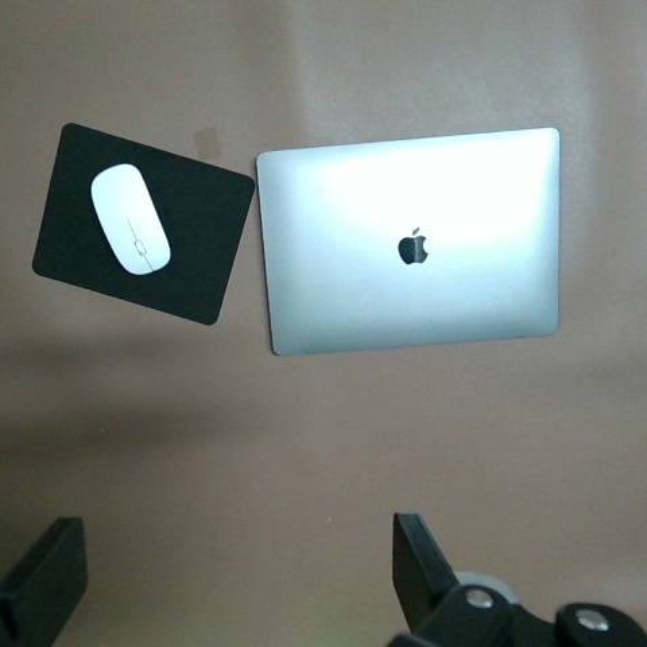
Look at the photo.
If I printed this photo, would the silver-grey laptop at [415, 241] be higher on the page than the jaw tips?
Yes.
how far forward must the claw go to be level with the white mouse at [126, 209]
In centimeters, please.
About 37.3 centimeters.
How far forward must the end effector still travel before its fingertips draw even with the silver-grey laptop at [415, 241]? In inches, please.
About 15.2 inches.
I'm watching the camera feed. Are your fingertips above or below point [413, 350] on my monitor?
Below.
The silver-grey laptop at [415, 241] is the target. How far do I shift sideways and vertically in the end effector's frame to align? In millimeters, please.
154 millimeters right; 119 millimeters up.
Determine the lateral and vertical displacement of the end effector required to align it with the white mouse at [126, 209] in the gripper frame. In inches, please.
5.5 inches left; 5.9 inches up.
